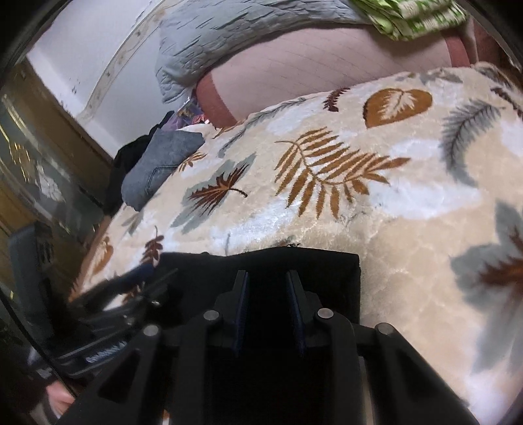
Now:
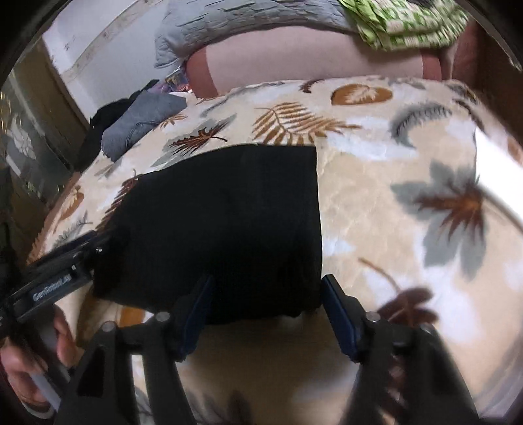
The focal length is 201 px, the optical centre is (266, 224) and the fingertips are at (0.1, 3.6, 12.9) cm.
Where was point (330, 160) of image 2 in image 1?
[376, 235]
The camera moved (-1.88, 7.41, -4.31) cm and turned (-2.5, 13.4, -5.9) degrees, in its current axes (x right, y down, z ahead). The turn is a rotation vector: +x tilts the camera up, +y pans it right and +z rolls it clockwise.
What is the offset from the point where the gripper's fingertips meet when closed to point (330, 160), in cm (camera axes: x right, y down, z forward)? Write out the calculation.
In image 1: (376, 235)
Lens distortion: too large to triangulate
Estimated depth ≈ 19.7 cm
Right of the camera ≈ 6.8 cm
Down from the camera ≈ -6.8 cm
Offset = (right, down, depth) - fingertips = (6.8, -6.8, 19.7) - (0.1, 3.6, 12.9) = (6.7, -10.4, 6.8) cm
If I closed now, would that point be between the fingertips? no
